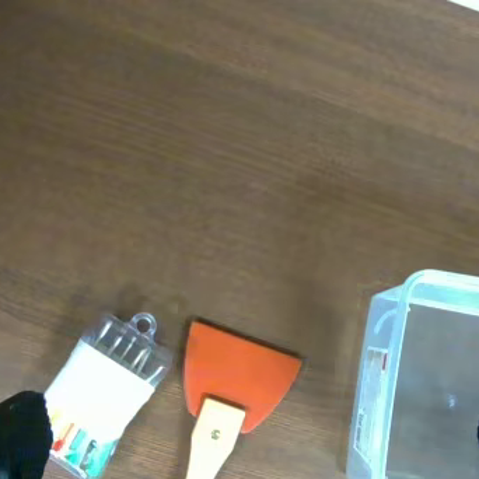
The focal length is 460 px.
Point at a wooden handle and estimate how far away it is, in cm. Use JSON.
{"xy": [216, 432], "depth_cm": 35.5}
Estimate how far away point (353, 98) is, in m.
0.43
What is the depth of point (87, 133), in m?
0.39
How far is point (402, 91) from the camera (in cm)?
43.5
